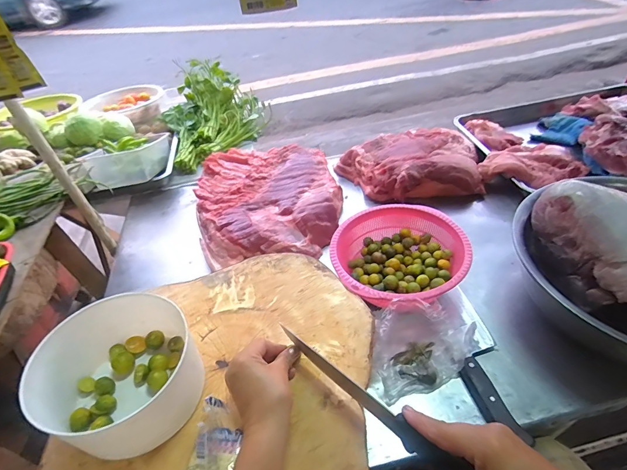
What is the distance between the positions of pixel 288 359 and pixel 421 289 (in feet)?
0.968

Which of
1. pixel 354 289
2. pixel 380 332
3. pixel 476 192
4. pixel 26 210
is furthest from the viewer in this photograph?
pixel 476 192

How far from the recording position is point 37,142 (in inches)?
24.59

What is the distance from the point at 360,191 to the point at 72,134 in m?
0.787

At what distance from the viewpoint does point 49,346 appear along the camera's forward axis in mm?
399

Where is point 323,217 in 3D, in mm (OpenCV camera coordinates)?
(23, -37, 744)

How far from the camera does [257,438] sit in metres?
0.327

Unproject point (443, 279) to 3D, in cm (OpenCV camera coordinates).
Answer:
(23.0, 7.9, 60.8)

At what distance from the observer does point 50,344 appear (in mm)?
401

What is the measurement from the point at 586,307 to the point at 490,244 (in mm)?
211

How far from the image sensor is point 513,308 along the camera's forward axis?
59.7 centimetres

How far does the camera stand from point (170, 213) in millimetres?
865

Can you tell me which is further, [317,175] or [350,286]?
[317,175]

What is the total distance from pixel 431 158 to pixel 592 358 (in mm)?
515

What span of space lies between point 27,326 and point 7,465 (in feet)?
0.806

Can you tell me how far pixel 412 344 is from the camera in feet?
1.803

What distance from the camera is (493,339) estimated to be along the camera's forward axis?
552mm

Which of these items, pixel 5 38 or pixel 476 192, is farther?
pixel 476 192

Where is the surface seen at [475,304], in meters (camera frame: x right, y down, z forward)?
(0.293, 0.125, 0.613)

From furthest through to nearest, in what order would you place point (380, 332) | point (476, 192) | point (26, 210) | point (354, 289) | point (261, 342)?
point (476, 192) → point (26, 210) → point (354, 289) → point (380, 332) → point (261, 342)

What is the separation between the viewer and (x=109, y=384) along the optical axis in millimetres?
431

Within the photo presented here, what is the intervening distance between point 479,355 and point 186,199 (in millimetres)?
761

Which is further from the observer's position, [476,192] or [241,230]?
[476,192]
